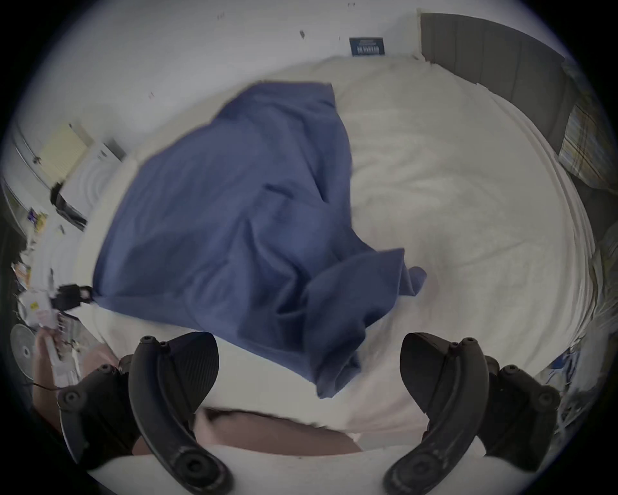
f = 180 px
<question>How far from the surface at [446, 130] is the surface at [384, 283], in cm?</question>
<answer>25.1 centimeters</answer>
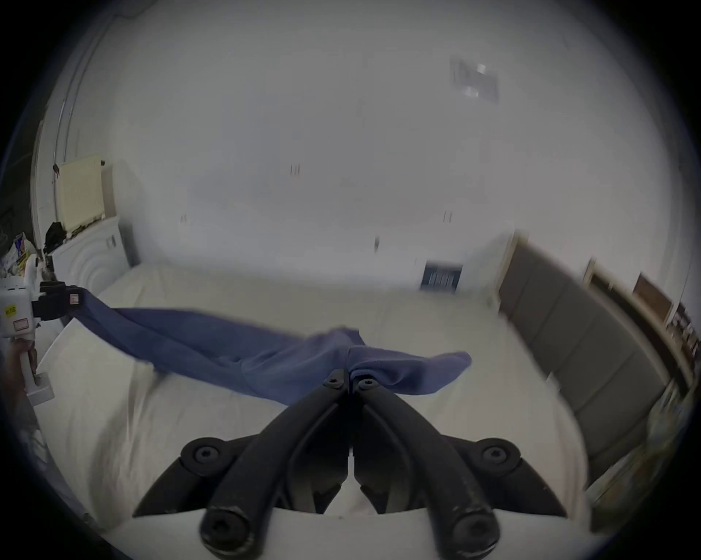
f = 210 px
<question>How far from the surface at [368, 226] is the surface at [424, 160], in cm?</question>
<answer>33.2 centimeters</answer>
